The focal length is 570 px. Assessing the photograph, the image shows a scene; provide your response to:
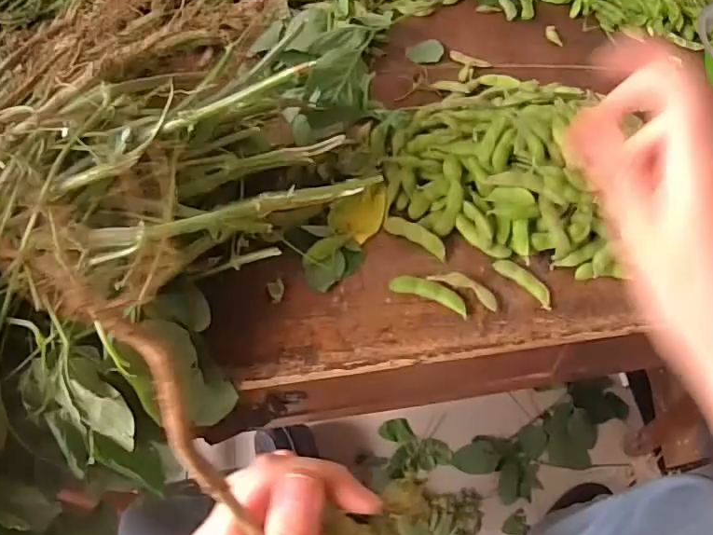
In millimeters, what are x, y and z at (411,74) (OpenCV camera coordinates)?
(43, -179, 510)

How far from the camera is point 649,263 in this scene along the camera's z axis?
21.5 cm

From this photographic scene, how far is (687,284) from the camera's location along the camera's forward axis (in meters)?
0.204

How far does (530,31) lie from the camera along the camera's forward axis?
548 mm

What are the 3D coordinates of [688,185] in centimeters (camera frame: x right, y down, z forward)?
(12.9, -3.7, 20.1)

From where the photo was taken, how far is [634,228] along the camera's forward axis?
222 millimetres

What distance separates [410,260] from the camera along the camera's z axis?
1.335 ft

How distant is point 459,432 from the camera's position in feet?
3.705

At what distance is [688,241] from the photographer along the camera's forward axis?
0.202 meters

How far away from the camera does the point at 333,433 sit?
1137mm

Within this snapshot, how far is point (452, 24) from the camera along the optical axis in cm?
55.3
